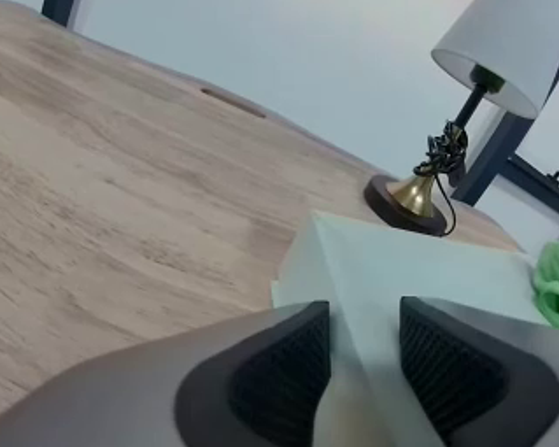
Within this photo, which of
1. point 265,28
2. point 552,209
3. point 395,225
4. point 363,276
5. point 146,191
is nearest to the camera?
point 363,276

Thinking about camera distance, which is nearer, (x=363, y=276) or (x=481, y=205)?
(x=363, y=276)

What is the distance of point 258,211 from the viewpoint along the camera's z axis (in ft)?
0.768

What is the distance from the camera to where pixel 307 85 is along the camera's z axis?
29.24 inches

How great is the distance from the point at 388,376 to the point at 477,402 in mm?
46

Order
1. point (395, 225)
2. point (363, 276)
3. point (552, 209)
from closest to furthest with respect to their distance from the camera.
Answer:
1. point (363, 276)
2. point (395, 225)
3. point (552, 209)

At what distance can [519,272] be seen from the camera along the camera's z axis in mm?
182

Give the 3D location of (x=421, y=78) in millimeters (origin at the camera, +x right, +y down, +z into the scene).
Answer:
(427, -457, 661)

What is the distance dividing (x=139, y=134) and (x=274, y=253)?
0.582 feet

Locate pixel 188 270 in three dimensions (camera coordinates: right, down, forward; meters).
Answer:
(-0.054, 0.028, 0.164)

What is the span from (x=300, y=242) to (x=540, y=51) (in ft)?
0.974

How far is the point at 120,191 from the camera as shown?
0.615 ft

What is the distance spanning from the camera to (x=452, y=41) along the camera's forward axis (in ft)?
0.635

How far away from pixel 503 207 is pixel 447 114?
0.508 metres

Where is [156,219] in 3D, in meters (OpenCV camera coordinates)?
(-0.083, -0.001, 0.183)

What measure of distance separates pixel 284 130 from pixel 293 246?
310 millimetres

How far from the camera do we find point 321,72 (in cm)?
71.4

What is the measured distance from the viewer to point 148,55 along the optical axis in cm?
76.3

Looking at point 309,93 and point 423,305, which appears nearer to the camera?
point 423,305

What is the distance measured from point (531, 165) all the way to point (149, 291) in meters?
1.225

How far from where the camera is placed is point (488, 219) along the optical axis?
516mm

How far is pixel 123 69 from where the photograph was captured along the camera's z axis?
0.358 meters

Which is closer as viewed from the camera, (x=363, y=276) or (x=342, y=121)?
(x=363, y=276)
